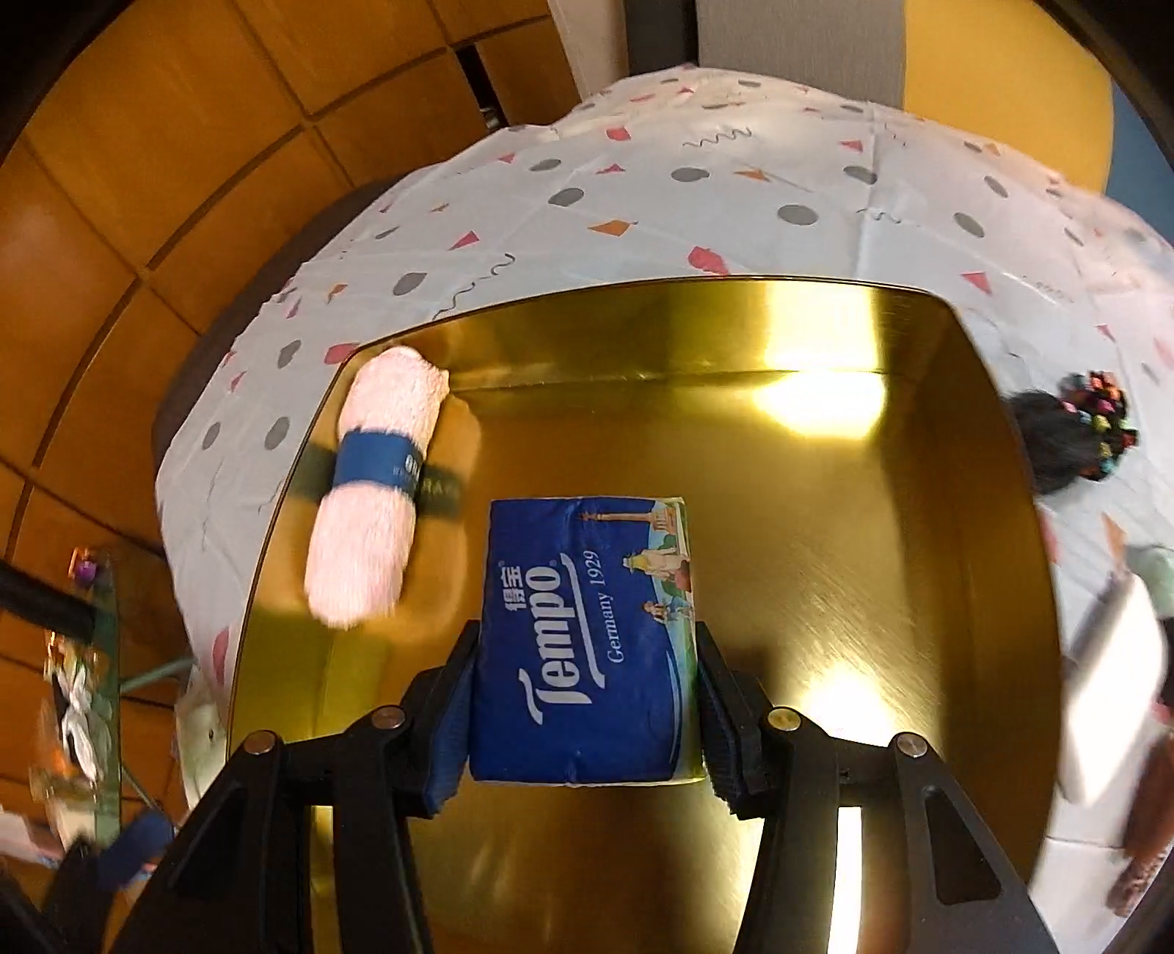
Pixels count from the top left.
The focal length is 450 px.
Which way, left or right, should the gold tray located at (918, 588) be dragged across the image to reach the rolled pink towel located at (375, 500)?
[A] right [B] left
B
Looking at the picture, would you say the blue tissue pack located at (584, 639) is left or right of the gold tray located at (918, 588)?
[A] left [B] right
A
Is the blue tissue pack located at (584, 639) narrow enough for a parallel gripper with a 7 cm stroke?
[A] Yes [B] No
A
Direction check: does moving the spotted cloth located at (734, 199) to the gold tray located at (918, 588) mean going left or right in the image?
[A] left [B] right
B
The gold tray located at (918, 588) won't move. To reach it, does the spotted cloth located at (734, 199) go up or down in the image?
[A] up [B] down
B
Along the camera's depth axis, is the spotted cloth located at (734, 199) closer or farther than the blue tissue pack located at (584, 639)?
[A] closer [B] farther
B
